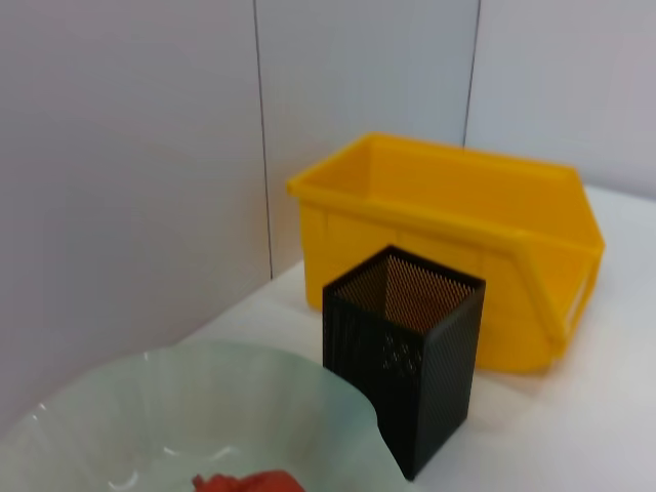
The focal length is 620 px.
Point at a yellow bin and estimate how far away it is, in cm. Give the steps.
Pixel: (508, 220)
Endpoints: (301, 228), (595, 279)
Apparent size = sqrt((595 - 301)**2 + (279 - 228)**2) = 298 px
Actual size ~ 24.1 cm
Distance from the camera = focal length * actual size / apparent size = 620 * 24.1 / 298 = 50.1 cm
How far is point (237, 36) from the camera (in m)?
0.466
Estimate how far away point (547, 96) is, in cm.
77.8
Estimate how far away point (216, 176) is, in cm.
48.8
